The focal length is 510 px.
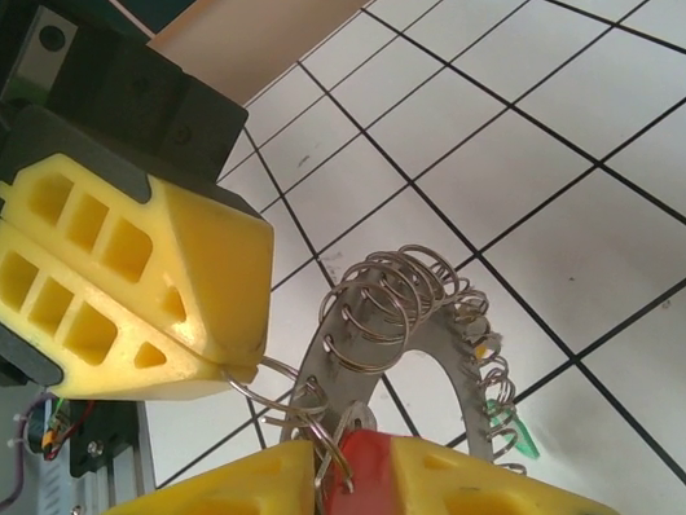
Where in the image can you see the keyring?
(442, 339)

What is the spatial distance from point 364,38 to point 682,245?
42.3 cm

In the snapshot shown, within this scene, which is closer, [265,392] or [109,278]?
[109,278]

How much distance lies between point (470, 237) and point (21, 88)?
0.959 ft

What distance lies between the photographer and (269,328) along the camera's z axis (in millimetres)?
416

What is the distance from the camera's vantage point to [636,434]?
248 mm

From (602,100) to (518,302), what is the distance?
17.0 centimetres

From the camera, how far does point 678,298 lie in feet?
0.895

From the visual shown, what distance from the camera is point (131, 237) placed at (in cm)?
10.3

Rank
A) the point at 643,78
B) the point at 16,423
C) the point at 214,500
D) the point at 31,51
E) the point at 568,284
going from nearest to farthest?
1. the point at 214,500
2. the point at 31,51
3. the point at 568,284
4. the point at 643,78
5. the point at 16,423

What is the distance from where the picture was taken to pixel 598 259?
30.7cm

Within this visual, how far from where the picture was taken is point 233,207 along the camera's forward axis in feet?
0.375

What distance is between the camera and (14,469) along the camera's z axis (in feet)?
1.578

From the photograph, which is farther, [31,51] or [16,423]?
[16,423]

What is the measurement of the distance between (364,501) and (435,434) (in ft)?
0.681

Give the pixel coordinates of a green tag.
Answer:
(511, 430)

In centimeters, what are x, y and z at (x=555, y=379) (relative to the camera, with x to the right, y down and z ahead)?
(11.9, 6.8, 28.2)

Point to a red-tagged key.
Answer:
[365, 482]

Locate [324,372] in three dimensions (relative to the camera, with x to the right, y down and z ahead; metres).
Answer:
(-0.004, 0.026, 0.116)

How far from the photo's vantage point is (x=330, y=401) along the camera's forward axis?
0.115m
